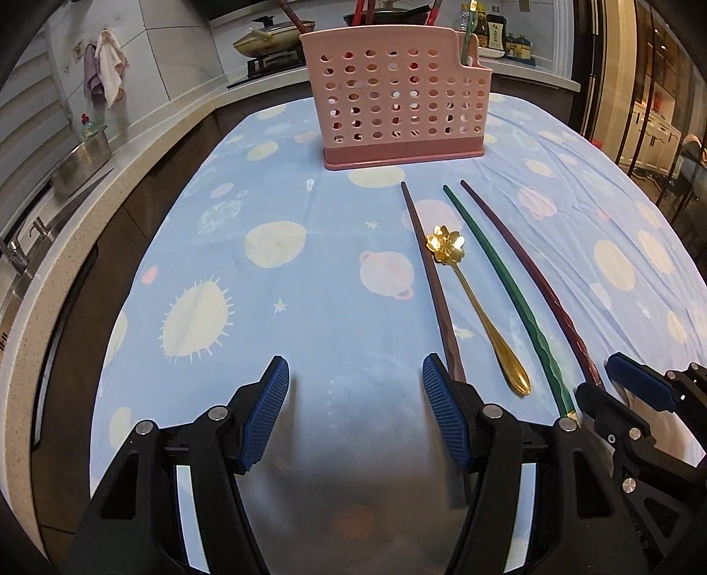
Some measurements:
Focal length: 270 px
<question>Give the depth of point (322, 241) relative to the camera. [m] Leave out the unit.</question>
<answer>0.198</answer>
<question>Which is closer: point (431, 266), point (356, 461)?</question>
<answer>point (356, 461)</answer>
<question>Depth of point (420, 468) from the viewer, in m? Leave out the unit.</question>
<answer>0.103</answer>
